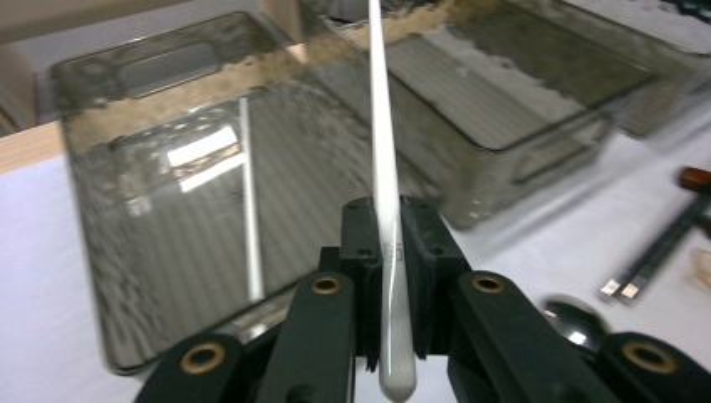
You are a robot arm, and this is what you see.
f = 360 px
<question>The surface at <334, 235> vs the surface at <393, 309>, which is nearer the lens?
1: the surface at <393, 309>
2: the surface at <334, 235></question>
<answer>1</answer>
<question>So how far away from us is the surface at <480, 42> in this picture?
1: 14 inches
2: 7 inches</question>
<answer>1</answer>
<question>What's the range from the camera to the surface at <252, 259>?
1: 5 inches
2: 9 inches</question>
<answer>2</answer>
